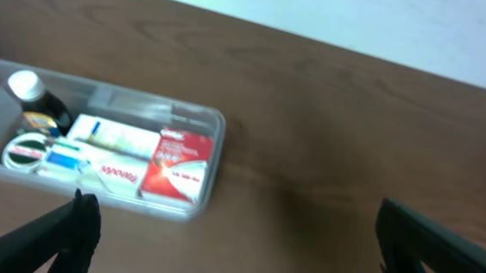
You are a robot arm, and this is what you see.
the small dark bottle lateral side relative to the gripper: left
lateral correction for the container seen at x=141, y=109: left
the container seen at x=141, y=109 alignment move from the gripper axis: left: 0.134 m; down: 0.079 m
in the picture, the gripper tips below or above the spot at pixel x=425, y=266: above
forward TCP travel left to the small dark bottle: 0.253 m
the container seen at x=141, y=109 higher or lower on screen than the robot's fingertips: higher
